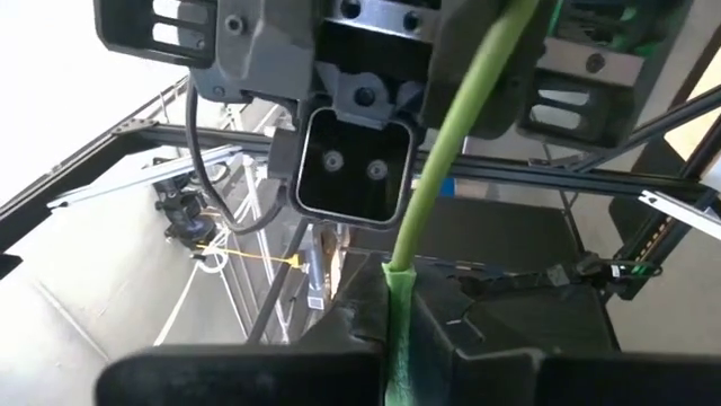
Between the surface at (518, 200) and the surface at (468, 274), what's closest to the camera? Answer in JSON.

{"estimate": "surface at (468, 274)"}

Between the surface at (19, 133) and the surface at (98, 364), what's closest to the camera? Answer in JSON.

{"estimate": "surface at (19, 133)"}

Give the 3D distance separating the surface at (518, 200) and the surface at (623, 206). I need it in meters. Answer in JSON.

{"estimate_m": 1.51}

